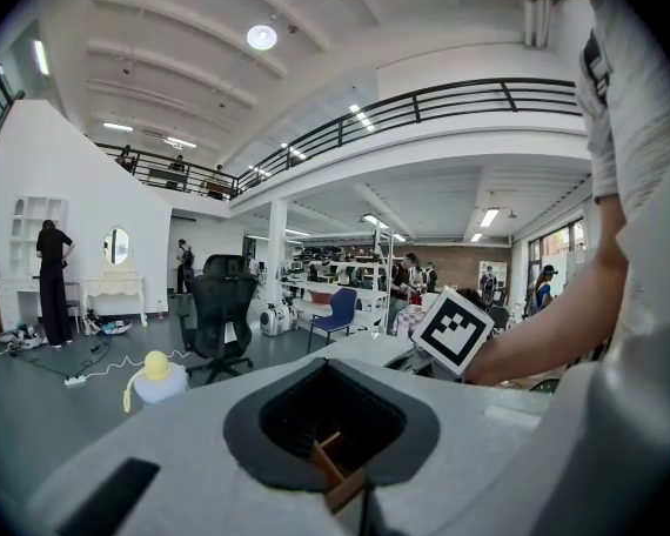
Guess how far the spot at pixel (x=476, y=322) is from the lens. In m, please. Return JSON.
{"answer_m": 0.156}
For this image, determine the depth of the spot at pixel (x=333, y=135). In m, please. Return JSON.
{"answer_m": 2.964}
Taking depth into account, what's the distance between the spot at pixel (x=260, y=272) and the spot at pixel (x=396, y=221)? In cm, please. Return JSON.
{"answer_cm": 451.9}
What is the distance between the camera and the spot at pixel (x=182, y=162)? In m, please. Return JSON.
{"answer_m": 3.454}
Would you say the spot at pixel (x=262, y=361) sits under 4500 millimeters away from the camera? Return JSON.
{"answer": true}
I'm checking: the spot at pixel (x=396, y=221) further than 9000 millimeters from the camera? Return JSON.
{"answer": false}
